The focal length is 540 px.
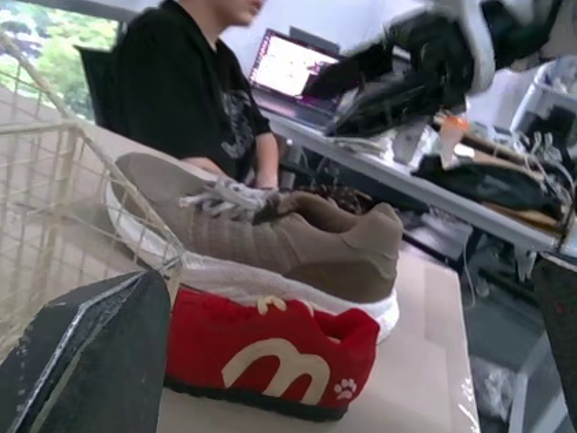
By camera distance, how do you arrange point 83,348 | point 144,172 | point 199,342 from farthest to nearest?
point 144,172, point 199,342, point 83,348

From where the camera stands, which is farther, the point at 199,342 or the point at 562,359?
the point at 199,342

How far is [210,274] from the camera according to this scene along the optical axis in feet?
1.337

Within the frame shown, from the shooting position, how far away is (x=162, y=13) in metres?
1.087

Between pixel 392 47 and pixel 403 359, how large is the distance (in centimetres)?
23.3

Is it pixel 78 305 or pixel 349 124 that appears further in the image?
pixel 349 124

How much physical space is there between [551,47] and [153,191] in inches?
11.83

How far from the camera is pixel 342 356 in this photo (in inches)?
12.31

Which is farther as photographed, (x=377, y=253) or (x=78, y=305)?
(x=377, y=253)

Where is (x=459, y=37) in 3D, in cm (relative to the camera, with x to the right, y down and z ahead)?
(10.2, -10.6, 32.7)

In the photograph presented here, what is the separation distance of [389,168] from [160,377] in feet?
4.669

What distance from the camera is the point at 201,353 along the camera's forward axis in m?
0.302

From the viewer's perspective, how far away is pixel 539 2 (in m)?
0.331

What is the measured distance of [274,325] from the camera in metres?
0.308

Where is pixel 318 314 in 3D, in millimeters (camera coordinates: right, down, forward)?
(19, 62, 340)

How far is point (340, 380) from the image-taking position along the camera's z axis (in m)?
0.316

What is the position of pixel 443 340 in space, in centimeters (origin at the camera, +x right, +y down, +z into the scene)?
(13.7, 10.9, 47.3)

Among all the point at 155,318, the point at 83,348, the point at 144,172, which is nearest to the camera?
the point at 83,348

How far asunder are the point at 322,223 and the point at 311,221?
0.038 ft

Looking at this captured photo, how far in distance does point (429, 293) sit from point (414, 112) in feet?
0.845

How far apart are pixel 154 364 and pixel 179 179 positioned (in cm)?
38.6

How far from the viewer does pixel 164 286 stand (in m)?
0.100

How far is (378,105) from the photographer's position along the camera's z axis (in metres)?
0.375
